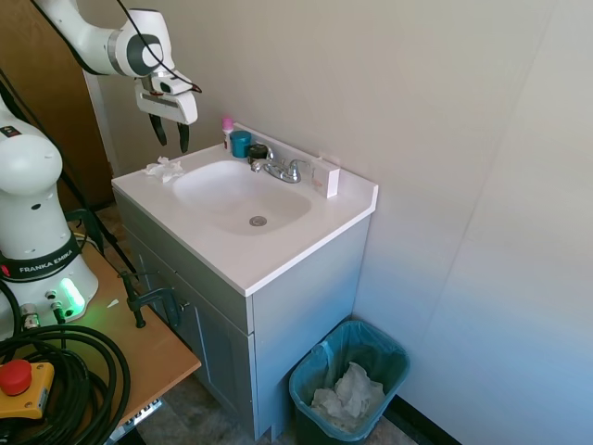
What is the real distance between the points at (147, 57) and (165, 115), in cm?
18.5
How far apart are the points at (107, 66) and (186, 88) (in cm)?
18.0
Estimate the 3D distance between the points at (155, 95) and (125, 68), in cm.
13.9
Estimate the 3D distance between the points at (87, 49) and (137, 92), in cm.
19.7
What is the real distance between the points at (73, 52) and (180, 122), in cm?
26.7
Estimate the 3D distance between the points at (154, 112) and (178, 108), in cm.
10.7
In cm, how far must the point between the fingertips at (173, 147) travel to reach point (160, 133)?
5.4
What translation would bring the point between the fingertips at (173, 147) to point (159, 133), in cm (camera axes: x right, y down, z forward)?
-3.6, -4.0, -1.0
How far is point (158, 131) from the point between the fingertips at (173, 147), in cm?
6.0
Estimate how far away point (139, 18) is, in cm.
80.8
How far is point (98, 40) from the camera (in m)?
0.782
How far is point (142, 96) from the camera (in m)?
0.985
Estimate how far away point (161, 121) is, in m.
1.032
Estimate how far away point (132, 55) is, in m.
0.774
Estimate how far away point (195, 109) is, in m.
0.940
